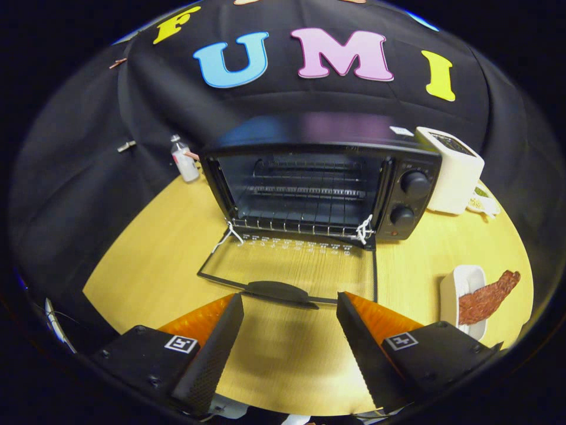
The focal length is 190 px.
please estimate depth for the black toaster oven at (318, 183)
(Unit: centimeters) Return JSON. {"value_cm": 38.5}
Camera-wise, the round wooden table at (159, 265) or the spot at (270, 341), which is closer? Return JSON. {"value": "spot at (270, 341)"}
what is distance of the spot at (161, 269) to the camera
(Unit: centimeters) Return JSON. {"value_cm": 32.6}
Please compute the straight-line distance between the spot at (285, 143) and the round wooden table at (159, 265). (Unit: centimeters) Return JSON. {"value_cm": 36.4}
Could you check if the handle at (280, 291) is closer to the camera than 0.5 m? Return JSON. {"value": true}
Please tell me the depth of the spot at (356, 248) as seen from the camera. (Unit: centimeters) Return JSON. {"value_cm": 29.1}
